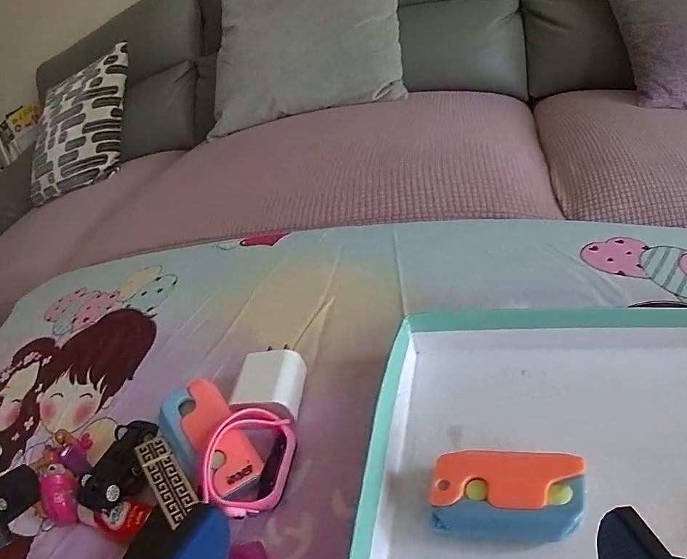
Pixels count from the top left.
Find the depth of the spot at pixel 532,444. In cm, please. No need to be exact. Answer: 20
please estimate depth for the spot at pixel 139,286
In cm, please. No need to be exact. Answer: 46
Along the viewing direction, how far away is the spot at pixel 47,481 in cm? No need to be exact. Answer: 23
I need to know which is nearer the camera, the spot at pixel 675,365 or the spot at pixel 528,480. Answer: spot at pixel 528,480
